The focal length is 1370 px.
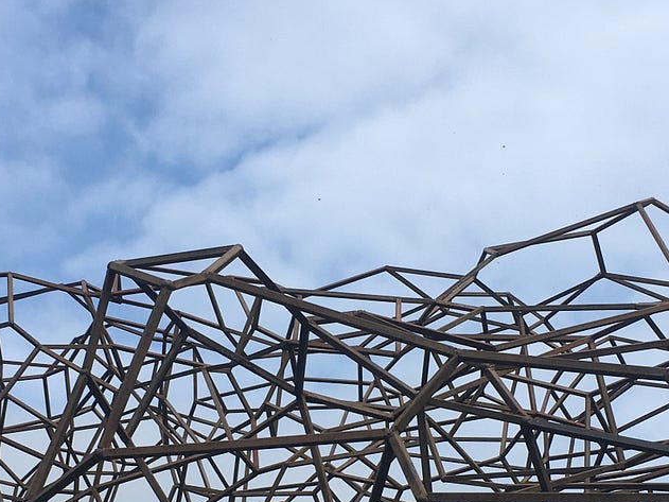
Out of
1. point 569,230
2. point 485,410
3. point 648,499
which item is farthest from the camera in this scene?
point 569,230

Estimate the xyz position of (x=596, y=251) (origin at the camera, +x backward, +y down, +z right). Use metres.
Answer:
(-28.11, 0.00, 5.37)

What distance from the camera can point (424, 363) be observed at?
30173 mm

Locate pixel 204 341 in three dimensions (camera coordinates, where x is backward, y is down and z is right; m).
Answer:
(-24.48, 1.62, -2.34)

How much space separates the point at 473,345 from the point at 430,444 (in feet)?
7.17

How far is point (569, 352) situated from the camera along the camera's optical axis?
1065 inches

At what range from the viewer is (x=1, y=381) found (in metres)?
29.9

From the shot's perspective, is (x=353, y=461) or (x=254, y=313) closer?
(x=254, y=313)

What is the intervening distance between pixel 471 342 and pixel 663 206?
534 cm

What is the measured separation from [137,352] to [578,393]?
14.0 meters

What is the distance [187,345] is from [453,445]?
6.80 meters

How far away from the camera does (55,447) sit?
1811 centimetres

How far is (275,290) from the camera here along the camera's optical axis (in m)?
21.5

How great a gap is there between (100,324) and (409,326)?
18.8 feet

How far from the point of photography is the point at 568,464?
3190 cm

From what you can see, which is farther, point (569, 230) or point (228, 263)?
point (569, 230)

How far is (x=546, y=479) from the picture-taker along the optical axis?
62.4ft

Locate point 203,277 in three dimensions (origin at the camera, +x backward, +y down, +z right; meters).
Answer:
(-18.96, 0.37, -1.83)

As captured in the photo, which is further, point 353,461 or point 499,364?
point 353,461

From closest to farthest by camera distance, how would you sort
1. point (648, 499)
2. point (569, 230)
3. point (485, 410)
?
point (648, 499) < point (485, 410) < point (569, 230)

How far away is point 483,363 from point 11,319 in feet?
40.6

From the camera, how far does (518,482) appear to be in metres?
29.2

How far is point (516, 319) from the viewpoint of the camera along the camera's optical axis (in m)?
28.9
